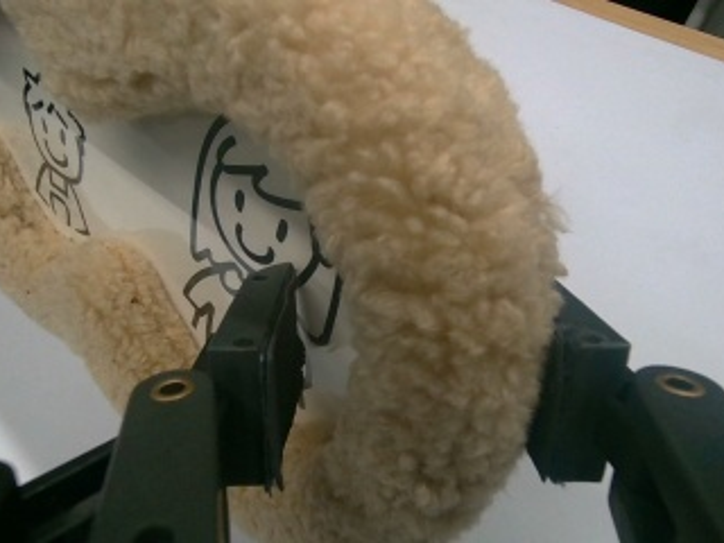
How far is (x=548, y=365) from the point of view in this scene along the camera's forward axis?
0.242 feet

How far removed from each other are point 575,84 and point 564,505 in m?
0.264

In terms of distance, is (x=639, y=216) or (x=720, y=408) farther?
(x=639, y=216)

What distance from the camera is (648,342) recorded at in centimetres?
18.8

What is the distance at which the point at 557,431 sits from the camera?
7.3 cm

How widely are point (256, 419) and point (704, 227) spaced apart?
0.246 m

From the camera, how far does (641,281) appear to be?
0.208 metres

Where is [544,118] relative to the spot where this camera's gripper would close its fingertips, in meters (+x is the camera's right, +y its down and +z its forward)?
(0.098, -0.094, 0.171)

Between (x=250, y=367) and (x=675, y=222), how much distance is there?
237 millimetres

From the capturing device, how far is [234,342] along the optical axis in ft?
0.233

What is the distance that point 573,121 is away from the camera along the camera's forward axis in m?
0.286

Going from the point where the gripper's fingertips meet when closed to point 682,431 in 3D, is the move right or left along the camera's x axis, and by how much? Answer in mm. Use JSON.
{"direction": "right", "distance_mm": 32}

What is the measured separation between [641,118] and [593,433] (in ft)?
0.934

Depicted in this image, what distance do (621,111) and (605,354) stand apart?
280mm

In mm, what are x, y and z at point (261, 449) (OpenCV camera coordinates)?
(-15, 26, 72)

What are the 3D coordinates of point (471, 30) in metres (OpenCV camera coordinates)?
(0.078, -0.172, 0.351)

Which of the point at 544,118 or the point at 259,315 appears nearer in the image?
the point at 259,315

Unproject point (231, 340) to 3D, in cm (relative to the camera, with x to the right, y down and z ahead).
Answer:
(-1.9, 1.0, 7.1)

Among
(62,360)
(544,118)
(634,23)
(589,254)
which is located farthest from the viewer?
(634,23)

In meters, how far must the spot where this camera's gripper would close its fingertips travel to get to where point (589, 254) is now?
0.139

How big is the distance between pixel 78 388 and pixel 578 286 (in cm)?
18.7

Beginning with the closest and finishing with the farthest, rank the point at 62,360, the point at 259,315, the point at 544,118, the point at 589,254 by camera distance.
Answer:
the point at 259,315
the point at 62,360
the point at 589,254
the point at 544,118

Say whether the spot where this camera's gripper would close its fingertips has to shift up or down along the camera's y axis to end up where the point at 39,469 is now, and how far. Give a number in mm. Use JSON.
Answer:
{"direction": "down", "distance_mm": 49}

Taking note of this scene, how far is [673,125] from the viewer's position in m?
0.296

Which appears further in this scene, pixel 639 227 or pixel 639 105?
pixel 639 105

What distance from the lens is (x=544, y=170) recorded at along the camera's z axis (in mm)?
252

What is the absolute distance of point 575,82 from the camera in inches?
12.51
